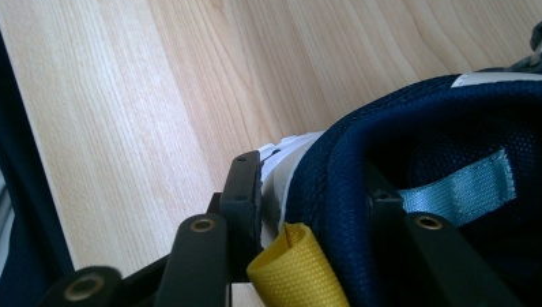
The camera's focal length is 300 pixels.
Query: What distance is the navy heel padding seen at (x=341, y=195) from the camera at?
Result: 6.7 centimetres
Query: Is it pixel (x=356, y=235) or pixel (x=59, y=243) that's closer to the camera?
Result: pixel (x=356, y=235)
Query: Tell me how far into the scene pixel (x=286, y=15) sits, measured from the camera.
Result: 17.6 centimetres
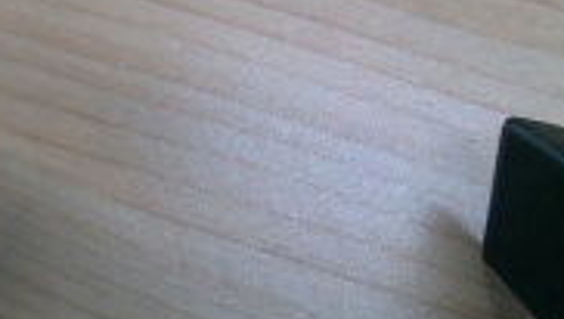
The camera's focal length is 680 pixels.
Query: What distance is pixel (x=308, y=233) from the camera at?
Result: 10.9 centimetres
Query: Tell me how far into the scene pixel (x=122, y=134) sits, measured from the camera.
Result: 11.1 centimetres
